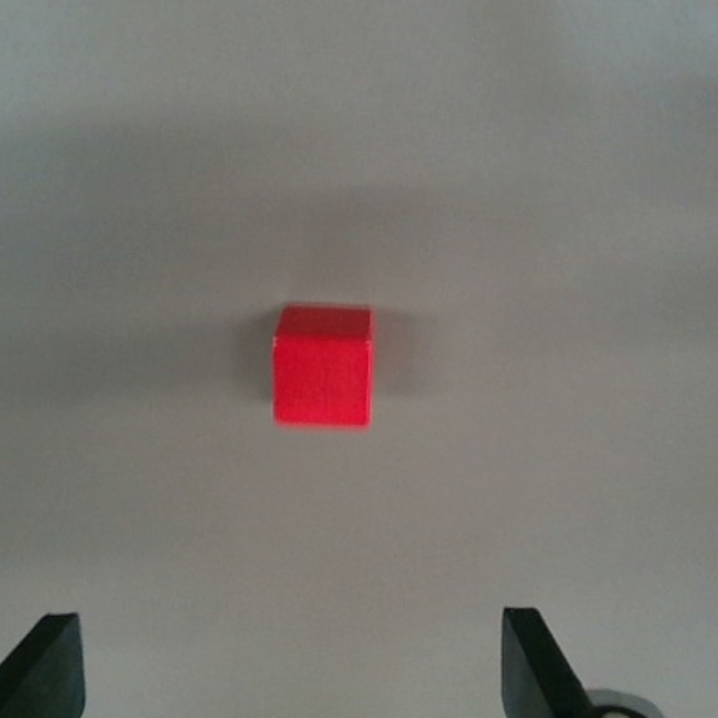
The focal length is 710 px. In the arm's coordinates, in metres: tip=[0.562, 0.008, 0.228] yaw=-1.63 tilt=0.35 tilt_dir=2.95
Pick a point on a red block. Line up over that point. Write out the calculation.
Red block: pixel (323, 365)
Going straight down, the gripper lands at: (341, 286)
Error right in the picture ≈ -0.007 m
Error up in the picture ≈ -0.025 m
Picture right, in the arm's axes = (cos(yaw), sin(yaw)) = (cos(-1.63), sin(-1.63)) = (-0.059, -0.998)
Picture up, in the arm's axes = (-sin(yaw), cos(yaw)) = (0.998, -0.059)
Move = error right × picture right + error up × picture up = -0.007 × (-0.059, -0.998) + (-0.025) × (0.998, -0.059) = (-0.025, 0.008) m
Target = tip + move = (0.562, 0.008) + (-0.025, 0.008) = (0.537, 0.016) m
Distance to move = √((-0.025)² + 0.008²) = 0.026 m
Lined up before the move (within 0.02 m)? 0.026 ≥ 0.02, so no
